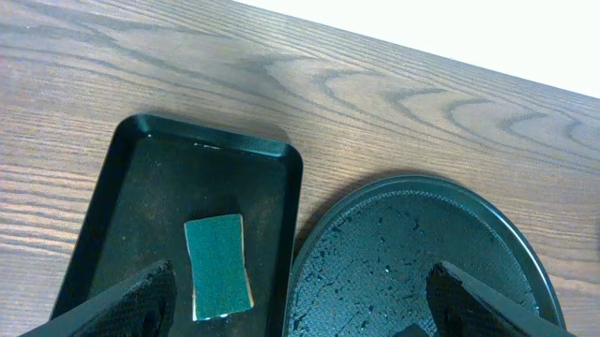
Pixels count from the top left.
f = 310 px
<question>Now determine: point x=493, y=141 or point x=63, y=93, which is farther from the camera?</question>
<answer>point x=493, y=141</answer>
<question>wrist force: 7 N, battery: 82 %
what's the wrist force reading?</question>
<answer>The wrist force reads 7 N.</answer>
<question>what depth is point x=290, y=210 at</question>
<answer>338 millimeters</answer>
<question>Estimate depth: point x=484, y=125.</question>
<answer>480 millimeters</answer>
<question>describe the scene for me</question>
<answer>A wooden tabletop is seen from above with a dark rectangular tray on the left and a dark round tray or plate on the right. A small green block that looks like a sponge sits in the rectangular one. Dark gripper fingers show at the bottom edge.</answer>
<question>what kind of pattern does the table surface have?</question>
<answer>It has a wood grain pattern with wavy darker streaks.</answer>
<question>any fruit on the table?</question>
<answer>No, none in view.</answer>
<question>When you look at this picture and think about how far things are from the camera, which would you say is nearer, point x=263, y=239 or the sponge seen at x=217, y=265?</question>
<answer>the sponge seen at x=217, y=265</answer>
